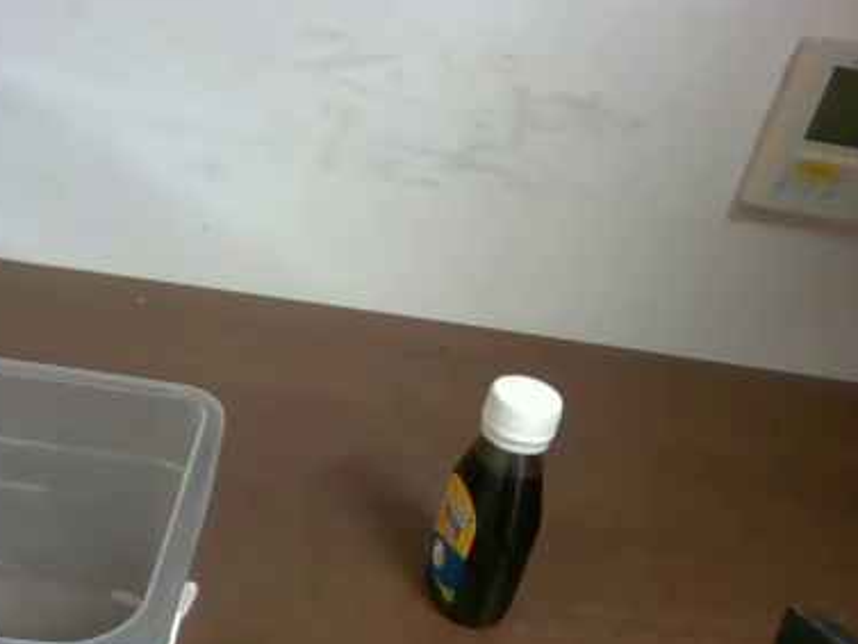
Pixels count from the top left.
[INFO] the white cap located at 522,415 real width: 3 cm
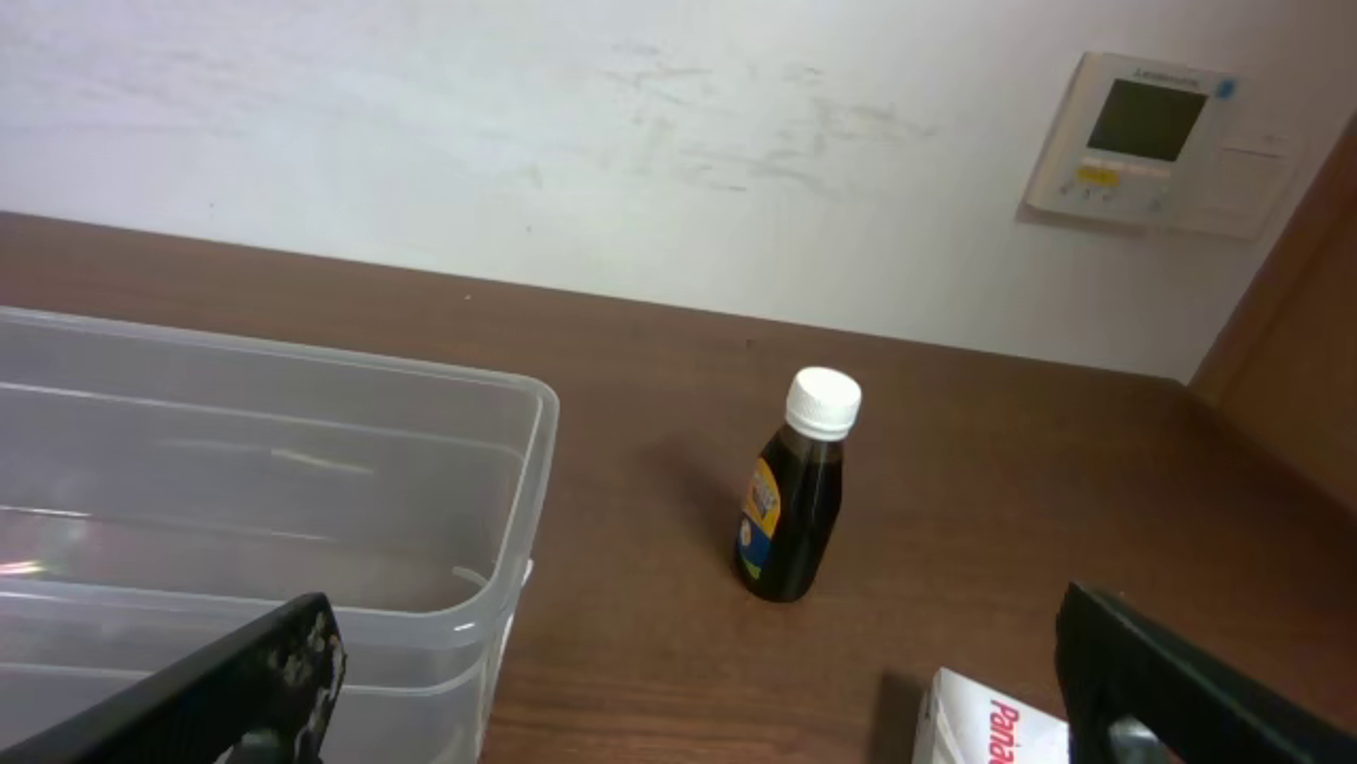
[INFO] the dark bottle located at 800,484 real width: 4 cm
